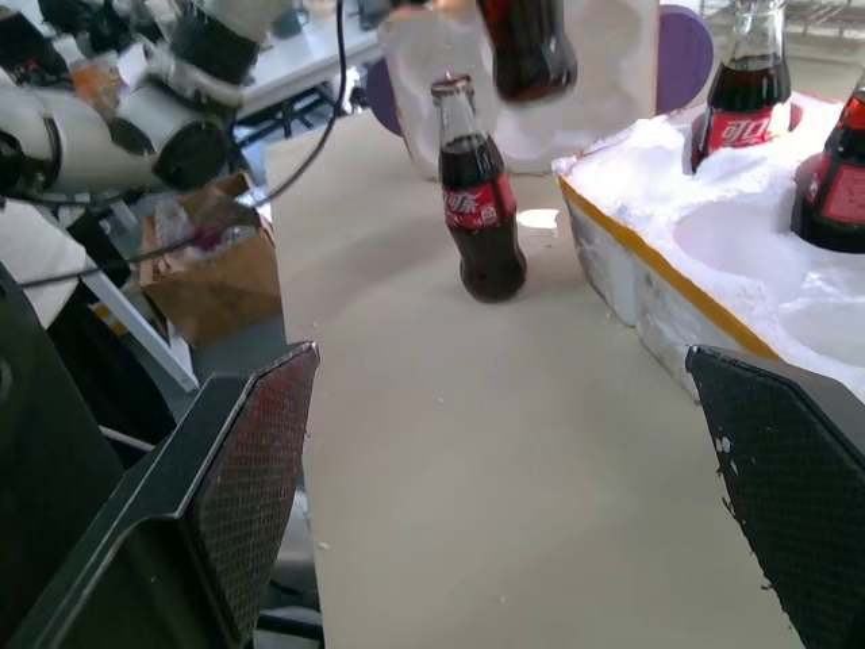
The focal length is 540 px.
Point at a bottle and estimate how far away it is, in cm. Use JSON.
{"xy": [476, 185], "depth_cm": 38.0}
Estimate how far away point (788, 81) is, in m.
0.344
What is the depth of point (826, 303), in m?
0.270
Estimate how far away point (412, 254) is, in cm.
53.4
